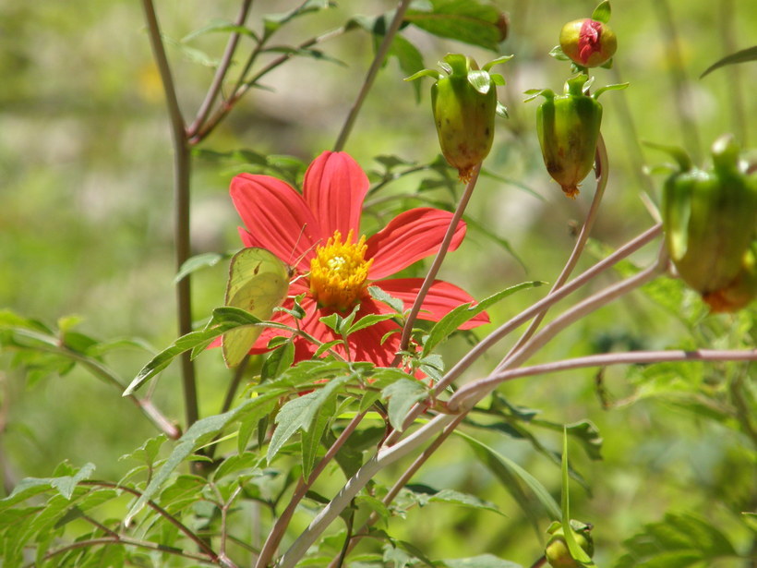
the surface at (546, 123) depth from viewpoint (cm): 34.0
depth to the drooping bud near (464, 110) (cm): 34.3
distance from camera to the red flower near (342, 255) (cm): 41.3
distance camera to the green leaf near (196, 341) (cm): 33.9
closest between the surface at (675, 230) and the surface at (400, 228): surface at (675, 230)
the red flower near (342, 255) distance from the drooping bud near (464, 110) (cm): 8.7
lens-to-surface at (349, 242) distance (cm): 41.9
